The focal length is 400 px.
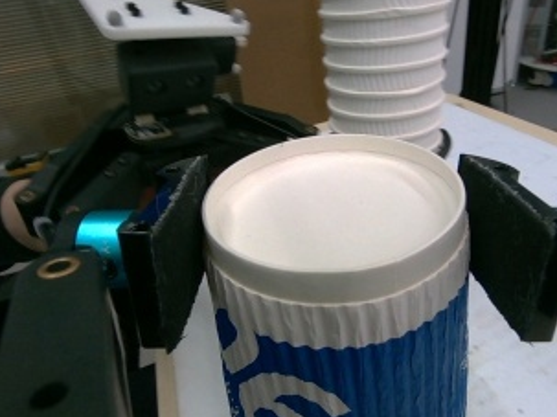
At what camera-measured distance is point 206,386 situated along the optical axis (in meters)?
0.284

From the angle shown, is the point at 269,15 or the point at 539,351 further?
the point at 269,15

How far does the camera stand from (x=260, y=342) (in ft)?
0.268

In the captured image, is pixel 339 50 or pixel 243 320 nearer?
pixel 243 320

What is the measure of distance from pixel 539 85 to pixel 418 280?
10.247ft

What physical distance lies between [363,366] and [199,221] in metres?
0.051

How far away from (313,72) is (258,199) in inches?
77.45

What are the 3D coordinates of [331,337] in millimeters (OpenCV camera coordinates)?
(10, 24, 75)

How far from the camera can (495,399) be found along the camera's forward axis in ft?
0.792

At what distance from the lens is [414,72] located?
22.8 cm

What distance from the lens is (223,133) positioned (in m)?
0.210

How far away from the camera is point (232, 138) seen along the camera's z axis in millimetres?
208

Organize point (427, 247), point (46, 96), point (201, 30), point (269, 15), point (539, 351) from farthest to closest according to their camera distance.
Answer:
point (46, 96) → point (269, 15) → point (539, 351) → point (201, 30) → point (427, 247)

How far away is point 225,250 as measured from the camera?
0.081 m

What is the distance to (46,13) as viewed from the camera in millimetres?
2172

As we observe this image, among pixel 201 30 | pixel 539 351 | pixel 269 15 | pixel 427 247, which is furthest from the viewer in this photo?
pixel 269 15

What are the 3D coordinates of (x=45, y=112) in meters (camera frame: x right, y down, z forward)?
(-1.378, -0.567, 2.429)

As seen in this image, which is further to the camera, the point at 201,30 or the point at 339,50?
the point at 339,50

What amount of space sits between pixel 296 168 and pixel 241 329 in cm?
4.9

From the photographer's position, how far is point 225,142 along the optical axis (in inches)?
8.13

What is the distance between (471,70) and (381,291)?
1.514 metres

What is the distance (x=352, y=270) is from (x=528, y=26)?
3208 mm

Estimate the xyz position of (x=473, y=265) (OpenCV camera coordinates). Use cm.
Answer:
(4.9, 1.4, 9.7)
